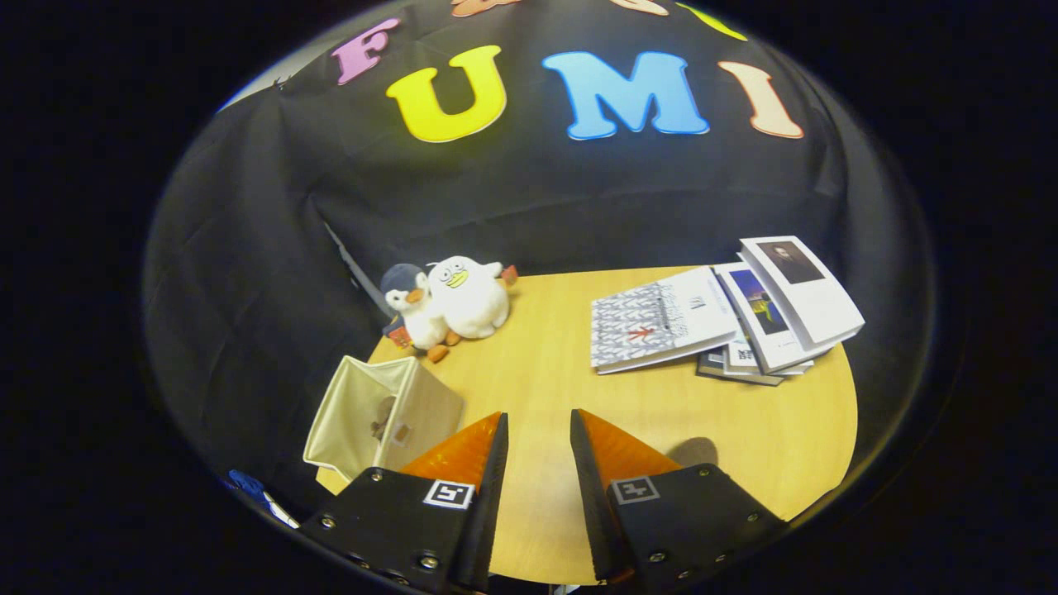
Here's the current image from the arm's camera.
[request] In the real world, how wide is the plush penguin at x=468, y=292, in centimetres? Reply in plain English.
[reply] The plush penguin at x=468, y=292: about 14.9 centimetres.
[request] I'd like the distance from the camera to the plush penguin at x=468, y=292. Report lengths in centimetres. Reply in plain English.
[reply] I'd estimate 53.0 centimetres.
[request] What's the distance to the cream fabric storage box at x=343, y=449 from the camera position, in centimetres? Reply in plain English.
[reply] Around 32.2 centimetres.
